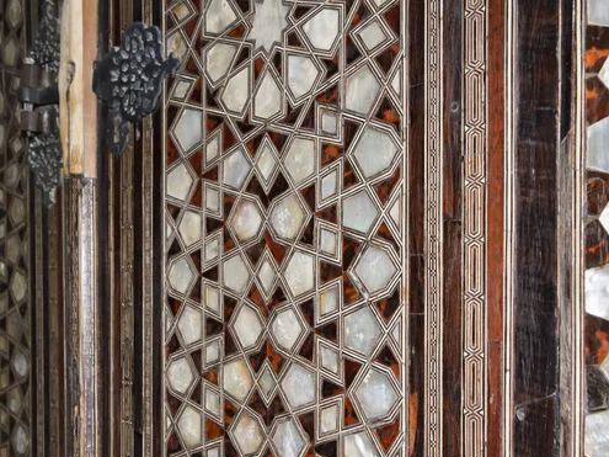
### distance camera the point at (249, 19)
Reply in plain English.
79 cm.

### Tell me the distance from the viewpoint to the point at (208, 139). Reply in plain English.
Maybe 82 cm.

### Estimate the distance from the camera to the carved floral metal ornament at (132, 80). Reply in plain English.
Maybe 88 cm.

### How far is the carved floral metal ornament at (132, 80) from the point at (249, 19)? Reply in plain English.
Straight line: 14 cm.

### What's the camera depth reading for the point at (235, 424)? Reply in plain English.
Approximately 80 cm.

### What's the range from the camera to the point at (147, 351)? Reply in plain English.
That's 88 cm.

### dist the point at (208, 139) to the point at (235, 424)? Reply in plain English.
It's about 20 cm.

